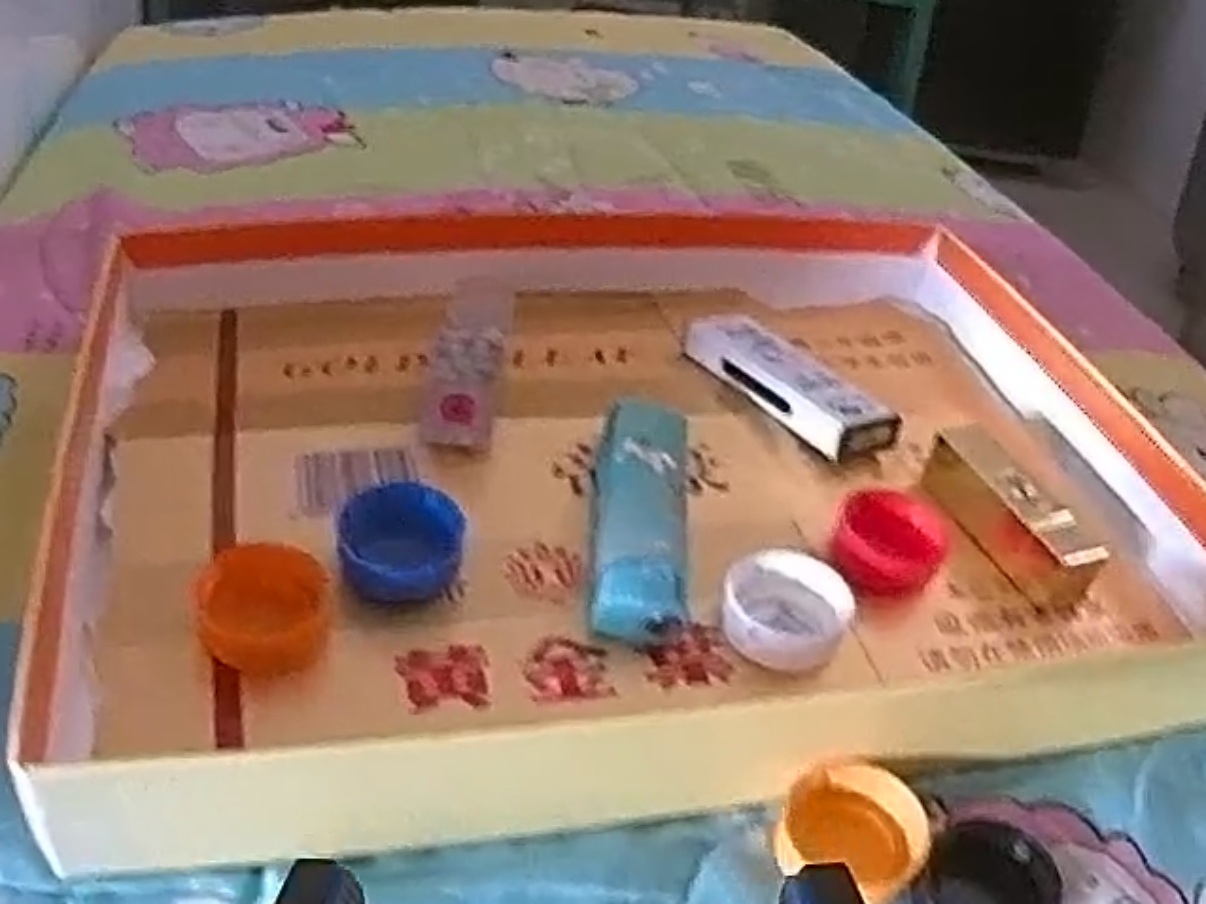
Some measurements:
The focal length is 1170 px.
Question: narrower than 50mm, the blue cap? True or false?
Answer: True

